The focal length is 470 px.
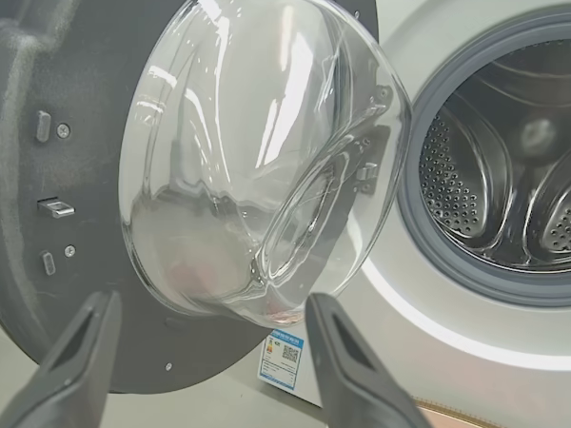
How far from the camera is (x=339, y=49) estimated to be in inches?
14.26

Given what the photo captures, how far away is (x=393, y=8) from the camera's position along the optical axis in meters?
0.562

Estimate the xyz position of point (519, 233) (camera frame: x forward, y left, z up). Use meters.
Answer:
(0.917, -0.430, -0.041)

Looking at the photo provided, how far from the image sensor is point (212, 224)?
0.304m

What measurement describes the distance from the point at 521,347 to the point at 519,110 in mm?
443

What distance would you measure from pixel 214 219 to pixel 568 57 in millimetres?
715

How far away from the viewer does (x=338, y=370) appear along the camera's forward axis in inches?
3.19

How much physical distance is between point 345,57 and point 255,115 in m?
0.097

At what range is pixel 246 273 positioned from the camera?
0.319 m

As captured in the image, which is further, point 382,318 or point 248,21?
point 382,318

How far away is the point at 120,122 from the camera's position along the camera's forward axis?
27.6cm

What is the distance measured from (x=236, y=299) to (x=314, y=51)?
184 mm

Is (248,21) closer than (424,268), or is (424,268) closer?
(248,21)

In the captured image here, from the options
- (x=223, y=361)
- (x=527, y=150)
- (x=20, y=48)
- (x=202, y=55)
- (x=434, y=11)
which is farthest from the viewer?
(x=527, y=150)

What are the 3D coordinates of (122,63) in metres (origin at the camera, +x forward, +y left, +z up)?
(0.266, 0.093, 0.086)

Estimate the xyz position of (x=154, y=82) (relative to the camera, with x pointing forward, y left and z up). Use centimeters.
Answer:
(28.7, 8.0, 8.0)

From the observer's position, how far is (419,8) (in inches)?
21.77

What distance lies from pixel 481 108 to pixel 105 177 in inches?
31.10

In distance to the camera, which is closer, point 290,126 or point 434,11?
point 290,126

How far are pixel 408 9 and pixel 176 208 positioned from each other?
1.298ft

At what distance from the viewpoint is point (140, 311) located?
332 millimetres

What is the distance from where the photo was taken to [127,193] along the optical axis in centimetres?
29.2

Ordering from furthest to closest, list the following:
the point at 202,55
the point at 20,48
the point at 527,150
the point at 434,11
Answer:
the point at 527,150, the point at 434,11, the point at 202,55, the point at 20,48
